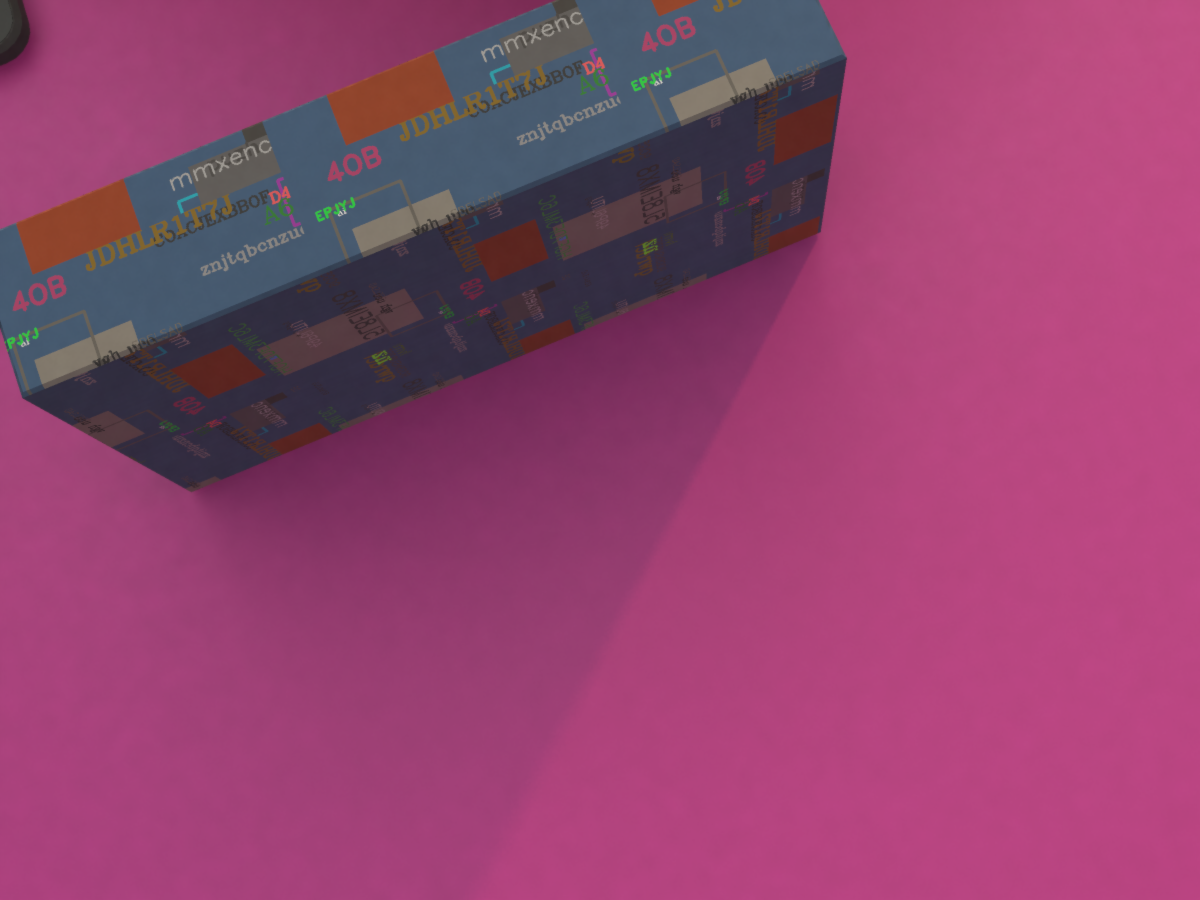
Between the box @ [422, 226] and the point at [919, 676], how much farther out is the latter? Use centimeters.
6.8

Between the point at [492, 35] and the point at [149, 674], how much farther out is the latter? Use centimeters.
7.7

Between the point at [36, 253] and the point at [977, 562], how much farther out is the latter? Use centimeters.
6.7

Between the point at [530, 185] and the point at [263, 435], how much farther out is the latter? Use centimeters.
7.4

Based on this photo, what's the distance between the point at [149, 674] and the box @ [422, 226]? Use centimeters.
15.5

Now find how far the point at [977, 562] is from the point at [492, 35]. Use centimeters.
17.4

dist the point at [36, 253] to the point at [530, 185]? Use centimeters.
10.2

